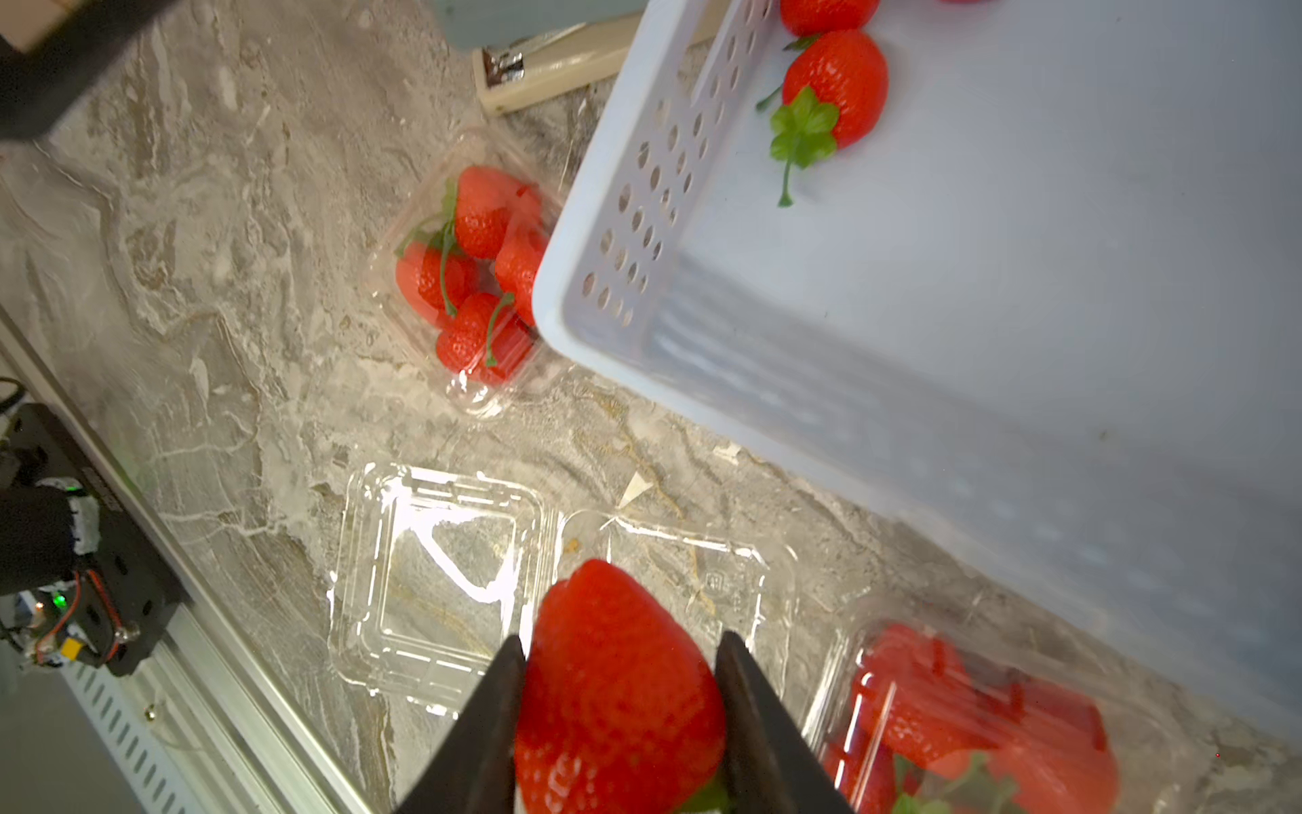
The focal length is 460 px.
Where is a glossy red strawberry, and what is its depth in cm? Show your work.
Position in the image: (495, 199)
Edges: (455, 212), (540, 212)
Apparent size = 540 - 455 = 85 px
Physical size: about 4.0 cm
Depth = focal length * physical size / apparent size = 460 * 4.0 / 85 = 21.6 cm
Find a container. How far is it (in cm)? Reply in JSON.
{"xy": [1001, 337], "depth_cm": 18.4}
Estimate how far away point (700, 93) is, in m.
0.173
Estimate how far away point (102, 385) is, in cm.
32.7
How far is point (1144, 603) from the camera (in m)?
0.169
